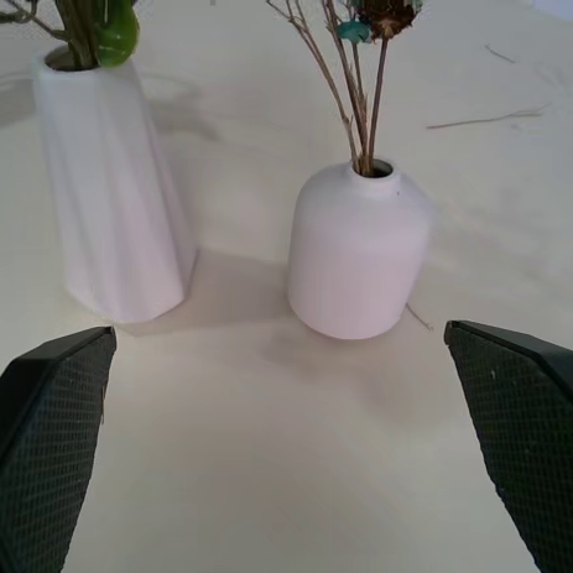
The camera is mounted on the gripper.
**Should a centred tool travel towards or away from the right side of the frame to grab the cone?**
Away from.

**In a left-to-right mirrored copy of this picture, which half holds the cone: right or left?**
Right.

